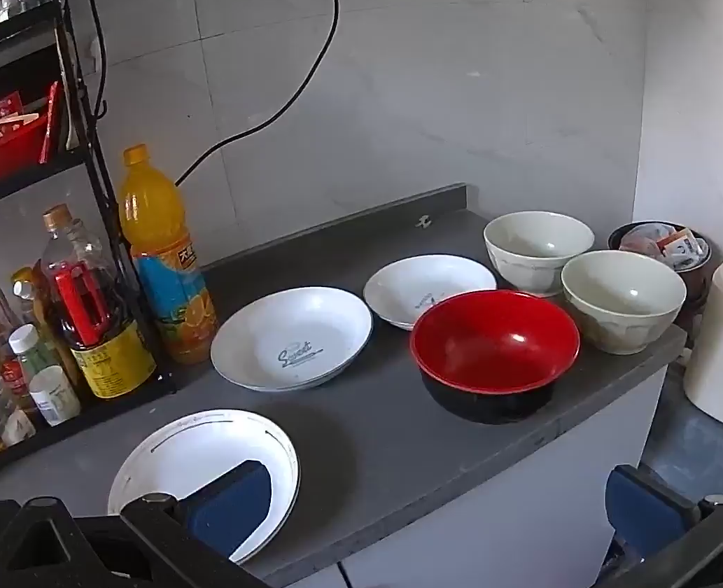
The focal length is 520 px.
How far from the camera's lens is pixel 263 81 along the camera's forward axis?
726 mm

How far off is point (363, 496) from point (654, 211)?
1.112 m

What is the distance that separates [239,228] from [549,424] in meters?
0.552

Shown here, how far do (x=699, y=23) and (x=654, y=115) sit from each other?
27.4 centimetres

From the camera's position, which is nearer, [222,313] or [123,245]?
[123,245]

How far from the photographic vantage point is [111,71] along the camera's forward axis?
2.030 feet

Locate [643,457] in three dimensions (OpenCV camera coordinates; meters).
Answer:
(0.507, 0.293, 0.808)

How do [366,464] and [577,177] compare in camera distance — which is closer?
[366,464]

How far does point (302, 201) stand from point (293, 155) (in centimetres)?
8.0

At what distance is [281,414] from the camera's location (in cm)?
56.6

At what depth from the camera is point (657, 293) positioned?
0.571 meters

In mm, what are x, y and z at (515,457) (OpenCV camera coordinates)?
(153, 164, 488)

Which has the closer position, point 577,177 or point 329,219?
point 329,219

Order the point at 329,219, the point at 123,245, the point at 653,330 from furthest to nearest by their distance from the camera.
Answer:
1. the point at 329,219
2. the point at 123,245
3. the point at 653,330

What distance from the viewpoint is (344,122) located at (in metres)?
0.811

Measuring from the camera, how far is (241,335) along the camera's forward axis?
67.0 cm

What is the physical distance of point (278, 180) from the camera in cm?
80.5

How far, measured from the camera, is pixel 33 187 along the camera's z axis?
2.075 feet

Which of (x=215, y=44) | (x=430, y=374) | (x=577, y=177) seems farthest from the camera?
(x=577, y=177)

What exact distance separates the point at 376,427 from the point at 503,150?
0.665 meters

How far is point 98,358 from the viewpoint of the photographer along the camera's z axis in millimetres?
563

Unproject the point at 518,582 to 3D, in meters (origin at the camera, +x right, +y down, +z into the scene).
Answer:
(0.231, 0.441, 0.683)

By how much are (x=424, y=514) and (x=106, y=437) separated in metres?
0.395
